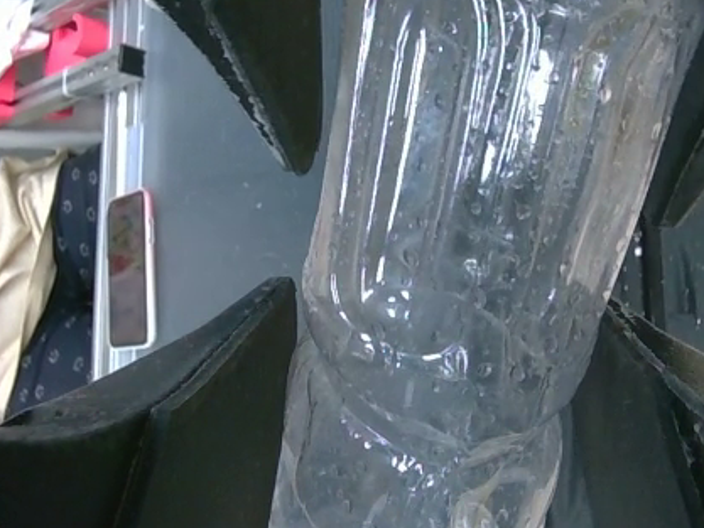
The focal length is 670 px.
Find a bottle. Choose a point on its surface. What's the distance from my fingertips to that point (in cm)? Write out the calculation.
Where the fingertips would meet: at (430, 287), depth ≈ 14.9 cm
Bottle: at (490, 164), depth ≈ 9.1 cm
Forward = object depth − fingertip depth = 9.1 − 14.9 = -5.8 cm
Right of the fingertips ≈ 0.9 cm
Down from the fingertips ≈ -2.4 cm
Distance = √(forward² + right² + down²) = √((-5.8)² + 0.9² + (-2.4)²) = 6.3 cm
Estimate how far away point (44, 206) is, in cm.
93.3
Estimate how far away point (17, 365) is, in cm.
92.7
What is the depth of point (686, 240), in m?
0.340
